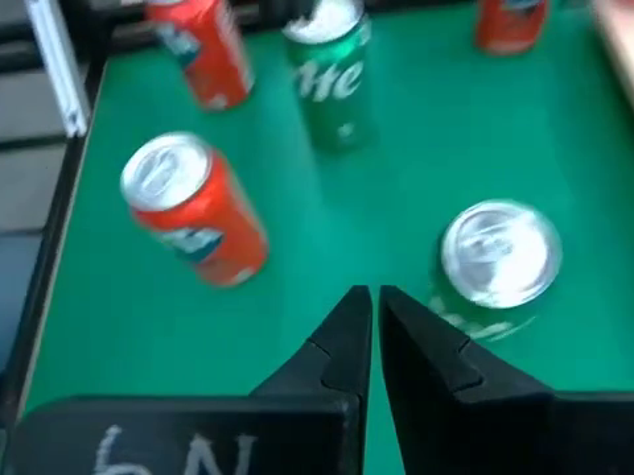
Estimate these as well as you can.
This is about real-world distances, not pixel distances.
The spot at (428,73) is how far from the spot at (106,185)? 33.4 cm
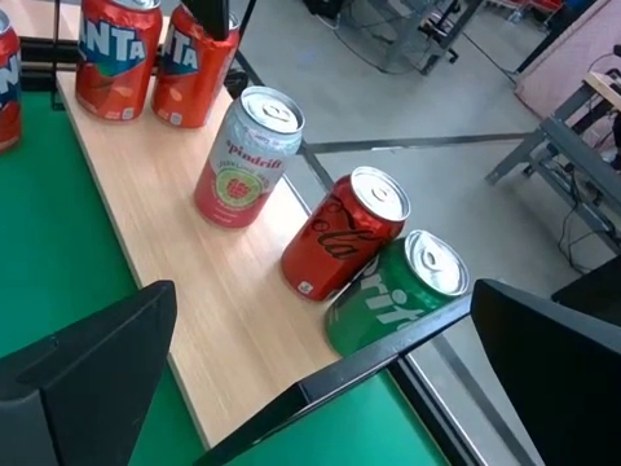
The spot at (174,192) is how far from the spot at (559,137)? 270.5 cm
